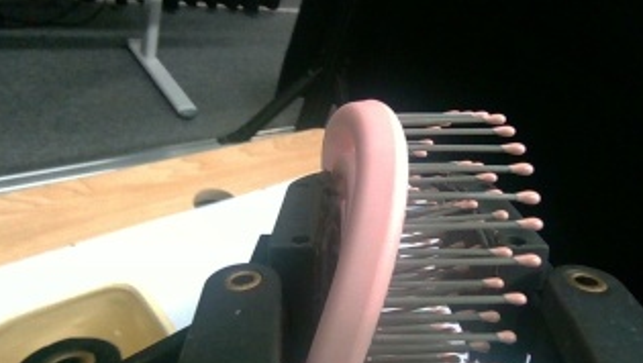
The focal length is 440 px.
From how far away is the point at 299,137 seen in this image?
2.112 feet

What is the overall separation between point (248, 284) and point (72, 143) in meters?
1.446

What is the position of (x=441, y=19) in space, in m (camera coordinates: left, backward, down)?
(-0.327, -1.195, -0.439)

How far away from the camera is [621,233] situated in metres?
0.897

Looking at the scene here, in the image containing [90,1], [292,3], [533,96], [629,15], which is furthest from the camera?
[292,3]

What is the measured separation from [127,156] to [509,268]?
4.671 feet

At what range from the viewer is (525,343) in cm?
7.7

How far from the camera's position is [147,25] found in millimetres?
1634

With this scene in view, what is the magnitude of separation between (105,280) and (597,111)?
3.145ft

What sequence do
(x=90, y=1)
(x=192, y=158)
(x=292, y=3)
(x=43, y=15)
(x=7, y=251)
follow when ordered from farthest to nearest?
(x=292, y=3), (x=90, y=1), (x=43, y=15), (x=192, y=158), (x=7, y=251)

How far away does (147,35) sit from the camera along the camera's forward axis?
65.22 inches

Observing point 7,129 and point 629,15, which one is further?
point 7,129

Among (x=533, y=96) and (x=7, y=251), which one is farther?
(x=533, y=96)

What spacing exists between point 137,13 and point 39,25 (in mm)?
423

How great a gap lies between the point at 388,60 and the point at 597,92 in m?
0.634

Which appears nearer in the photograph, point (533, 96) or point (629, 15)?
point (629, 15)

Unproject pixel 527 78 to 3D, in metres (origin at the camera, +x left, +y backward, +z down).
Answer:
(-0.485, -1.022, -0.242)

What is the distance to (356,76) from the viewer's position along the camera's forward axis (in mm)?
1526

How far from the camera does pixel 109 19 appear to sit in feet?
6.272

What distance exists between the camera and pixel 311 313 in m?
0.078

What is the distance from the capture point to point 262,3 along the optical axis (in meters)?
2.478

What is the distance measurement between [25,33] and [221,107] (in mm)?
726

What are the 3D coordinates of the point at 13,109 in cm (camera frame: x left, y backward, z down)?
(90.5, -135.6, -21.2)
